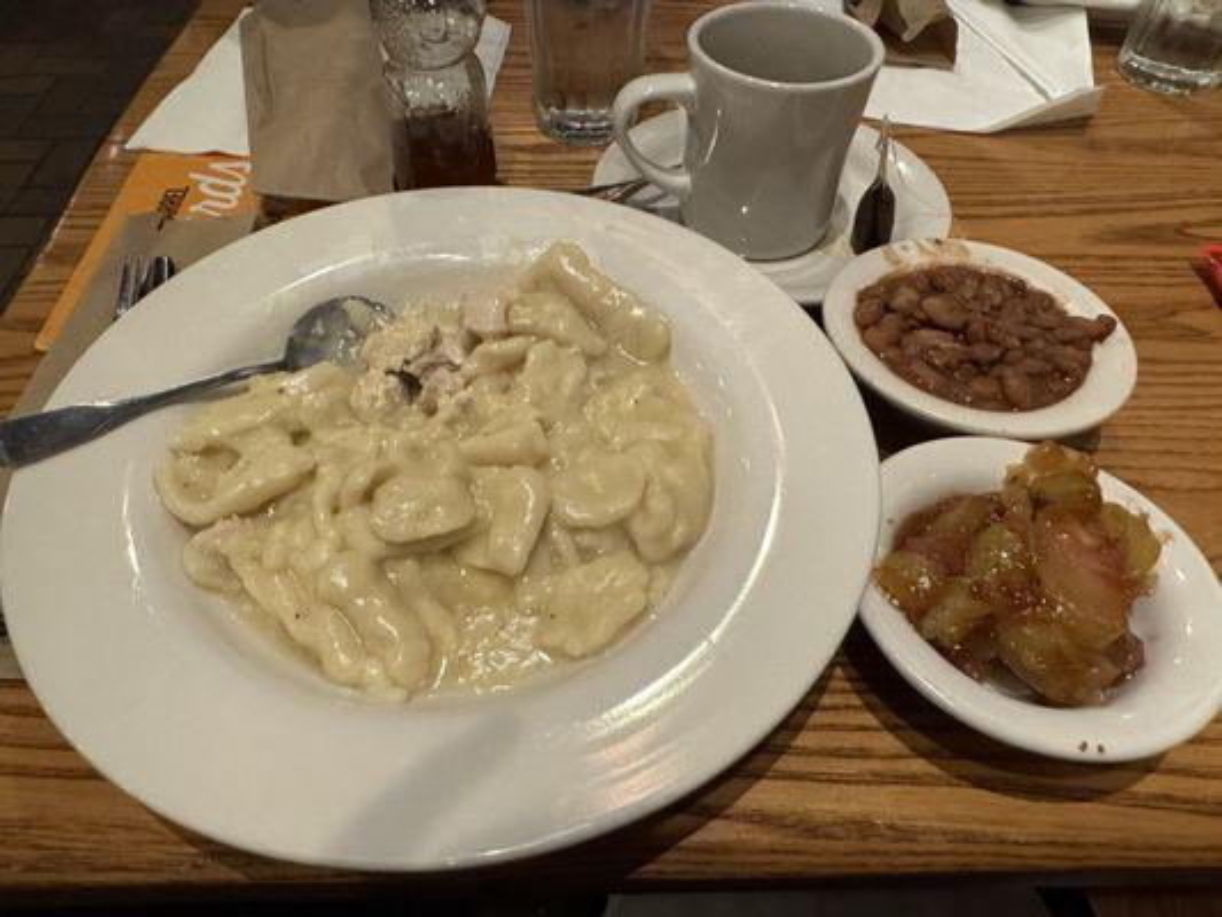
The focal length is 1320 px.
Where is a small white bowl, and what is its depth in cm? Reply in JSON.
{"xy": [957, 416], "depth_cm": 48.1}
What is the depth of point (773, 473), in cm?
44.8
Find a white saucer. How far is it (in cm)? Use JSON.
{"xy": [854, 182], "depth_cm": 59.9}
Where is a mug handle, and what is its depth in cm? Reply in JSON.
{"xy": [629, 113], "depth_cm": 54.9}
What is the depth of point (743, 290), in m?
0.503
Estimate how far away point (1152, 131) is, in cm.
65.8
